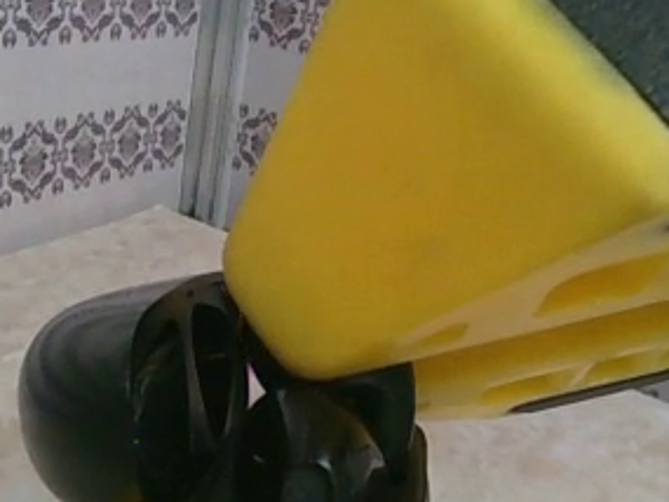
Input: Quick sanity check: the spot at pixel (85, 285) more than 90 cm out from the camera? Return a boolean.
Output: False
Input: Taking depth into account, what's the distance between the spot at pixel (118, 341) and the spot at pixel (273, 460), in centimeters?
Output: 1.6 cm
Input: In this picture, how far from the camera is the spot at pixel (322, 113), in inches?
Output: 3.0 in
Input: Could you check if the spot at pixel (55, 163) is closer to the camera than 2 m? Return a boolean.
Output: True
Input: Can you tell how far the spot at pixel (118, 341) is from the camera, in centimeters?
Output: 7.5 cm
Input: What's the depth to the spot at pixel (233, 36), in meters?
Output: 0.909 m
